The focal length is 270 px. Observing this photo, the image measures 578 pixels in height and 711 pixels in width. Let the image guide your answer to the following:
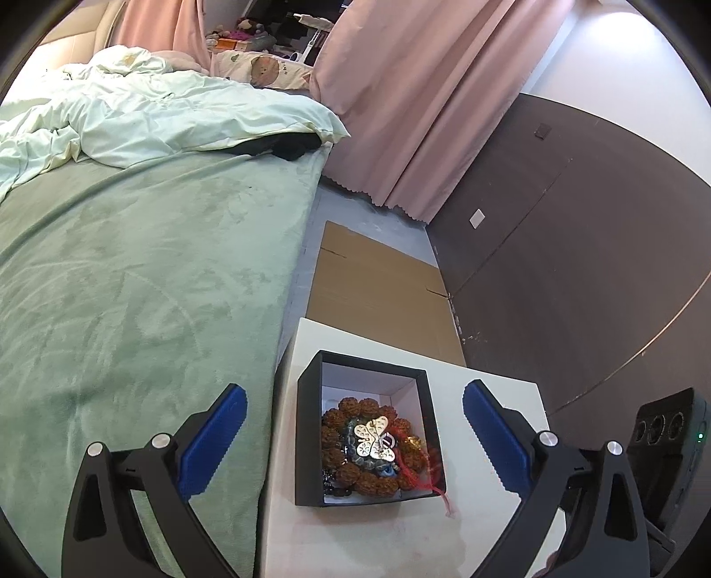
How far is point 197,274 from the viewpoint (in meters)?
0.27

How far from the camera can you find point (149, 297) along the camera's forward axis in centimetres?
22.0

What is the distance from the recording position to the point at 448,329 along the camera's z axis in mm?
1199

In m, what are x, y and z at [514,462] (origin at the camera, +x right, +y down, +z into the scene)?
(0.049, 0.048, 0.063)

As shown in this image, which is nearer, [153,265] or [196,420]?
[196,420]

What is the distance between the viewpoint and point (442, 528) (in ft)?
0.65

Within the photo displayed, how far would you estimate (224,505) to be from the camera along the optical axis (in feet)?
0.48

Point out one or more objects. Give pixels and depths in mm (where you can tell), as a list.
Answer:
- white table (391, 538): 177 mm
- red cord bracelet (411, 463)
- dark wall panel (578, 245): 702 mm
- black jewelry box (307, 427): 189 mm
- green blanket (133, 276): 222 mm
- brown bead bracelet (338, 416)

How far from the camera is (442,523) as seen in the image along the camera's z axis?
202mm

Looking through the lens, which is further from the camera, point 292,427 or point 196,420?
point 292,427

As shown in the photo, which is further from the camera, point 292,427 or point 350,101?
point 350,101

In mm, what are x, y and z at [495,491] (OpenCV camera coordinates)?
(174, 233, 249)

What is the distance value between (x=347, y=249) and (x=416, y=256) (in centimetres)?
46.3

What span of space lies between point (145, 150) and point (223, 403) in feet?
1.72

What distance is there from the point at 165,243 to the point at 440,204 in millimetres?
1656

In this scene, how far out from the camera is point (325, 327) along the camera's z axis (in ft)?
1.00

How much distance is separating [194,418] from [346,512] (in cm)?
17.8

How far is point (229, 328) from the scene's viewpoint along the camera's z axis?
251 mm
